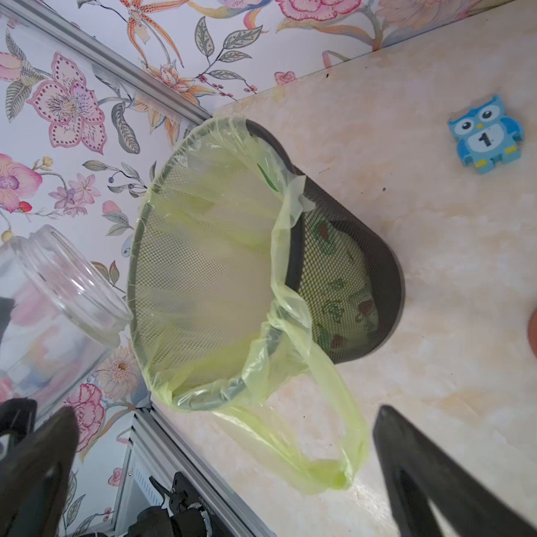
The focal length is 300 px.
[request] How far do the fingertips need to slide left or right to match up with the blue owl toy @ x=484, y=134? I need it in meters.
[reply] 0.280 to the right
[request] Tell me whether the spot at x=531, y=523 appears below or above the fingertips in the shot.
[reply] below
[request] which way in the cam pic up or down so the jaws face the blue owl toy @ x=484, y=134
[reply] up
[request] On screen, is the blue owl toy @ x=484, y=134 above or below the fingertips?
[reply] above
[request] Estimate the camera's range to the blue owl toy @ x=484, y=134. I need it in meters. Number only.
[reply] 0.326
